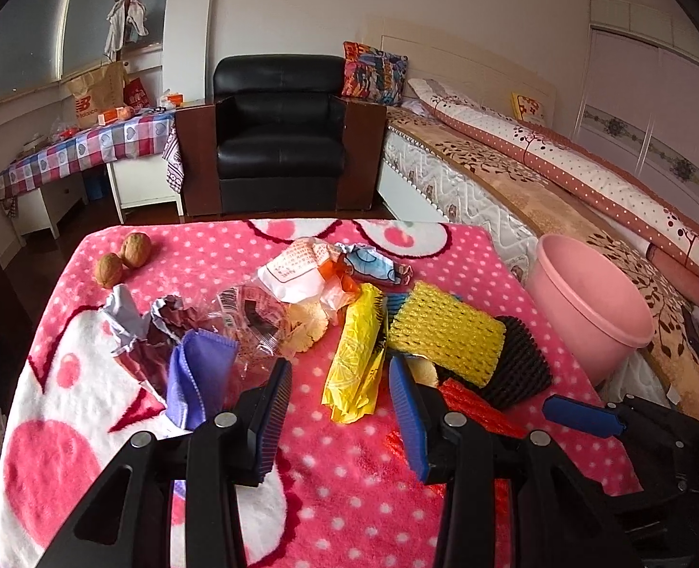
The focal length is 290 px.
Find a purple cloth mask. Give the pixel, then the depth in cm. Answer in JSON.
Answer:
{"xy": [198, 380], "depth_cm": 13.8}

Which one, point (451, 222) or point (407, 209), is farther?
point (407, 209)

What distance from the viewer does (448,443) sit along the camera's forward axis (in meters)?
0.071

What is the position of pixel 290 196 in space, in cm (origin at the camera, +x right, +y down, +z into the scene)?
(-26.3, -39.6, 127.6)

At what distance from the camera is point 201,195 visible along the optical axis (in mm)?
1174

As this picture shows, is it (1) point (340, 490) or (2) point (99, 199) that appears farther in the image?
(2) point (99, 199)

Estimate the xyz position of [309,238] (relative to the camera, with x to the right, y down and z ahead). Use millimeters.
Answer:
(-28, -31, 202)

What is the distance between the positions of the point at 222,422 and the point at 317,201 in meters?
1.334

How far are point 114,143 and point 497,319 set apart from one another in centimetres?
149.5

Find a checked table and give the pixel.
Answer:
(86, 146)

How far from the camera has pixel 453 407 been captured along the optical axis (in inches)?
6.16

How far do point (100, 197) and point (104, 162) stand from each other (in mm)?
676

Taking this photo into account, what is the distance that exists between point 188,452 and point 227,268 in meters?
0.225

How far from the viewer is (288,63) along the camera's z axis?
129.3 centimetres

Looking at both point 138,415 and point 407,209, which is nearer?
point 138,415

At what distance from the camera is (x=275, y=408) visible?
8.9 cm

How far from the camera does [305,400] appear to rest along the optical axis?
7.03 inches

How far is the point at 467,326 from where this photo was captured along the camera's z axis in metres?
0.194

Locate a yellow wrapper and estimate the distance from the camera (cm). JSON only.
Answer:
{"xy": [356, 356], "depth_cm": 17.3}

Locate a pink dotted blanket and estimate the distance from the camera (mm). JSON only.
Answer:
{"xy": [339, 495], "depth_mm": 133}

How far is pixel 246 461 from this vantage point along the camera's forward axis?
6.3 cm

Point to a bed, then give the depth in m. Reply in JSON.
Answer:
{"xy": [506, 176], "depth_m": 0.659}

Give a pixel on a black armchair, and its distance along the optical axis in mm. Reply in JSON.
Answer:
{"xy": [282, 136], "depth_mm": 1183}
